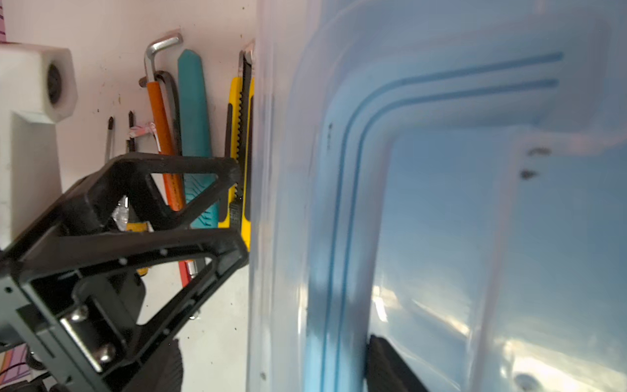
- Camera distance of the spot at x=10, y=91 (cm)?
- Its depth is about 12.1 centimetres.
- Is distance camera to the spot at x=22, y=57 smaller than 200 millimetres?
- Yes.
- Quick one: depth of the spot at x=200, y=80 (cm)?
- I'd say 26.0 centimetres.
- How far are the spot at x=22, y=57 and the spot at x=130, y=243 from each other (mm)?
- About 86 millimetres, straight-line.
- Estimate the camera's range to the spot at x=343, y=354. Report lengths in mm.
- The depth is 110 millimetres.
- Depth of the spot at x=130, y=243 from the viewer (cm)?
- 12.6 centimetres or so.
